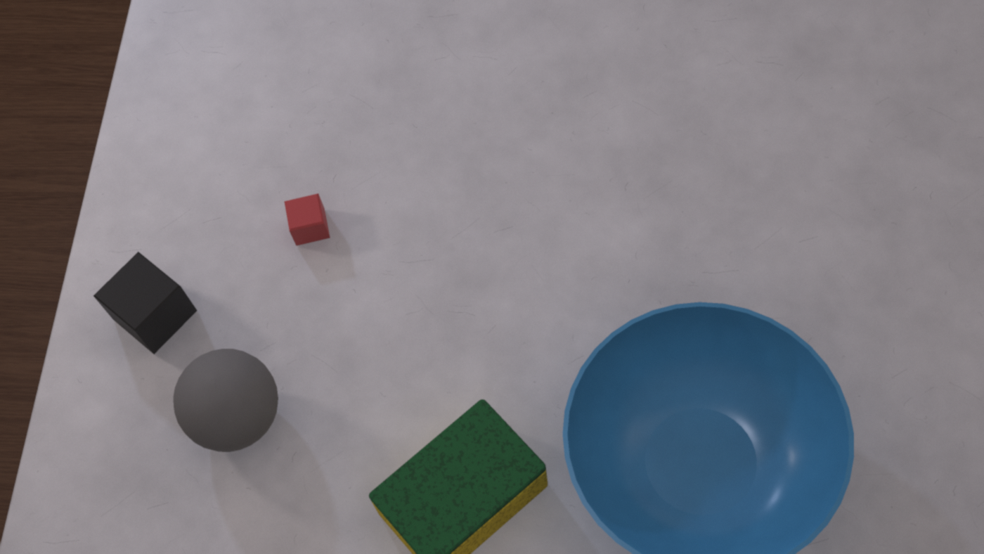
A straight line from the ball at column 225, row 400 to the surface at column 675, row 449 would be 11.3 inches long.
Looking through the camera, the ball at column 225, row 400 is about 31.8 inches away.
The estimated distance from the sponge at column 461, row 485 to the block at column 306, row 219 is 9.0 inches.
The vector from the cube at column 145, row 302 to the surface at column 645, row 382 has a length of 13.2 inches.
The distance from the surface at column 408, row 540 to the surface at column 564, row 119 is 13.4 inches.
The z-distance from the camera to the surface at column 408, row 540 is 30.8 inches.
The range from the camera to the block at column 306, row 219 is 35.6 inches.
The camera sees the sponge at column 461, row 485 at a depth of 31.3 inches.
